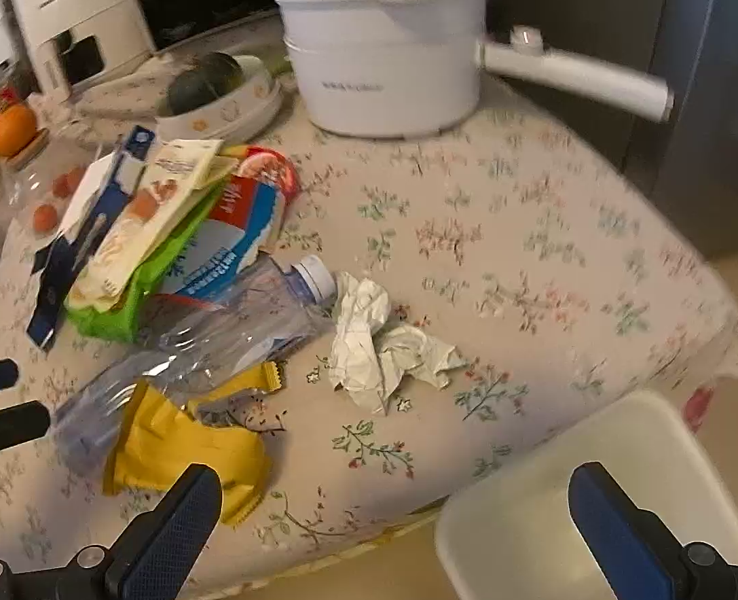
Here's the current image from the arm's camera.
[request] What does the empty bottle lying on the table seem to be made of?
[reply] It seems to be made of clear plastic.
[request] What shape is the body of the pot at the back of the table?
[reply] The pot's body is round, roughly like a cylinder.
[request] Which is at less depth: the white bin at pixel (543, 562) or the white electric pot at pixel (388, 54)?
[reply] The white bin
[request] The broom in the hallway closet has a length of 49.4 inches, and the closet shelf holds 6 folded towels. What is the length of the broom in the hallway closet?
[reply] 49.4 inches
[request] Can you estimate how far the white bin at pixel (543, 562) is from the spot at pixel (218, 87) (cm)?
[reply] 56.8 centimetres
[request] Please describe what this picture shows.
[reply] A gripper is over a table with a floral cloth, holding an empty bottle, wrappers, crumpled paper and a white pot, with an open white bin beside it.
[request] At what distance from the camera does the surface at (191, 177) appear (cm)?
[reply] 27.8 centimetres
